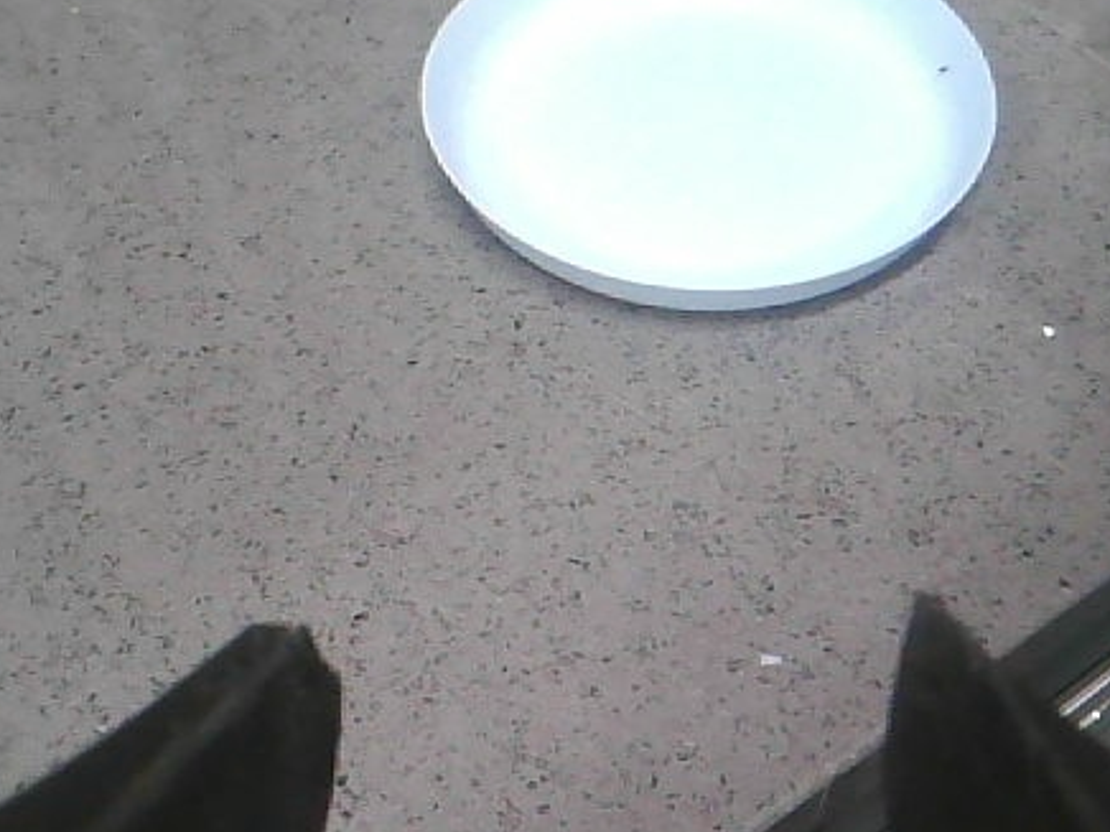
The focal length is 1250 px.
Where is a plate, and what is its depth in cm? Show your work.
Pixel: (703, 113)
Edges: (423, 114), (994, 114)
Size in the image = 994 - 423 = 571 px
Real size: about 18.1 cm
Distance from the camera = focal length * real size / size in the image = 1250 * 18.1 / 571 = 39.6 cm
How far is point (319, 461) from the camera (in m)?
0.340
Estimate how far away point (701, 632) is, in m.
0.310
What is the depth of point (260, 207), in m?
0.399
